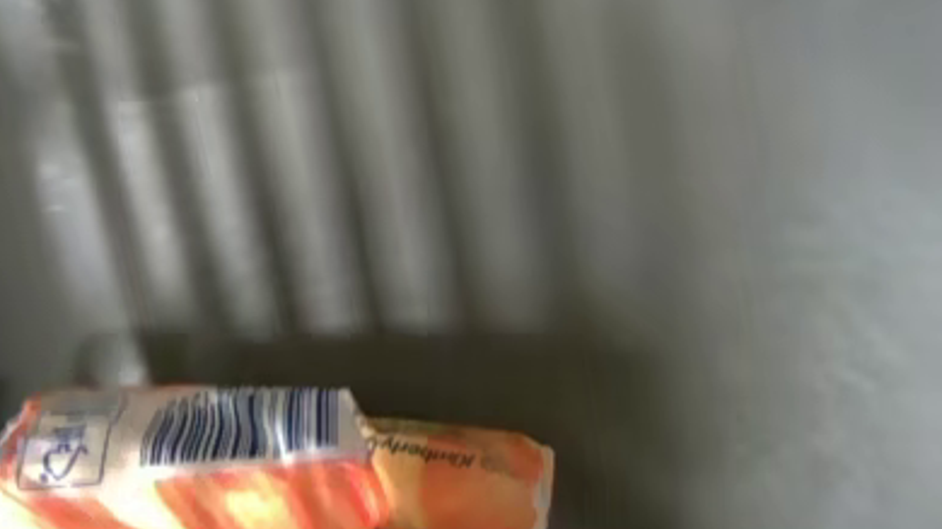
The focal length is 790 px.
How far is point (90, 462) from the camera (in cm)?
9.4
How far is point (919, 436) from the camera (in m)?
0.109
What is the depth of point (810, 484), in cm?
11.2
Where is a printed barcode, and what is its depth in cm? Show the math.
Location: (225, 423)
Opposite edges: (149, 429), (337, 420)
Size in pixels = sqrt((337 - 149)^2 + (429 - 420)^2) = 188 px
Real size: about 2.3 cm
Distance = focal length * real size / size in pixels = 790 * 2.3 / 188 = 9.7 cm
